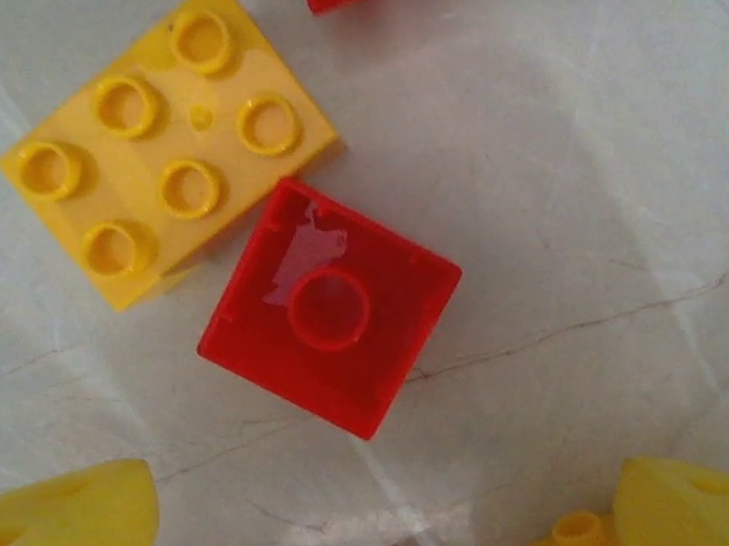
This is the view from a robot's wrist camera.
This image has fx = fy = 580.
The one-stud red brick @ x=332, y=305 vs the six-stud yellow brick @ x=161, y=137, closer to tool tip?
[A] the six-stud yellow brick
[B] the one-stud red brick
B
